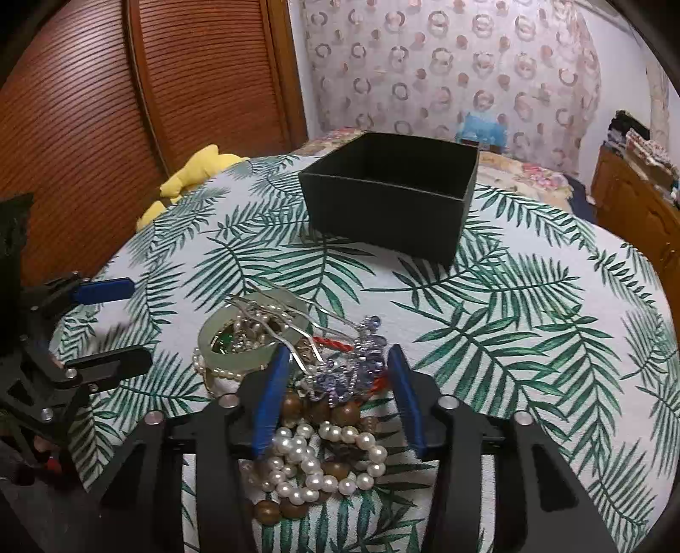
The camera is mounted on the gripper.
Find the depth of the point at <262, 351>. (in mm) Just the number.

129

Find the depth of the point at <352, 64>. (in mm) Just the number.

1516

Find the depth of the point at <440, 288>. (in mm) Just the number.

170

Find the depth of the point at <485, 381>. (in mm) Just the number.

122

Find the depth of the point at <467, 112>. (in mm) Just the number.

1440

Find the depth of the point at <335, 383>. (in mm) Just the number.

114

